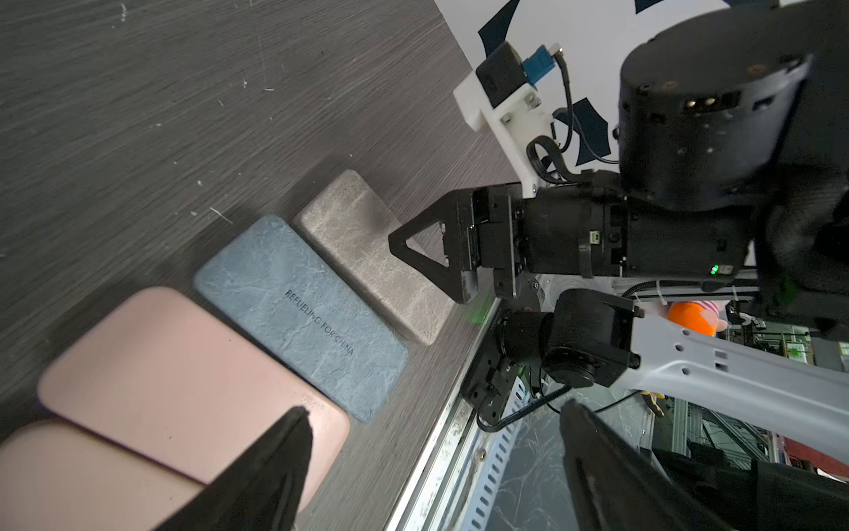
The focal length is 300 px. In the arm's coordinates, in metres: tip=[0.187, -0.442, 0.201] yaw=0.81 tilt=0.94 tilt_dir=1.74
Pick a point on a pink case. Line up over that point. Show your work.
Pink case: pixel (160, 380)
Going straight down, the gripper lands at: (296, 375)
Offset right in the picture ~ -0.071 m
Offset up in the picture ~ 0.002 m
Picture right, in the arm's axes = (cos(yaw), sin(yaw)) = (cos(0.81), sin(0.81)) = (0.689, 0.724)
Picture up, in the arm's axes = (-sin(yaw), cos(yaw)) = (-0.724, 0.689)
Move = offset right * picture right + offset up * picture up = -0.071 * (0.689, 0.724) + 0.002 * (-0.724, 0.689) = (-0.050, -0.050) m
New position = tip + move = (0.187, -0.442) + (-0.050, -0.050) = (0.137, -0.492) m
Length of the move = sqrt((-0.050)**2 + (-0.050)**2) = 0.071 m
Lined up to begin with (within 0.02 m)? 0.071 >= 0.02, so no
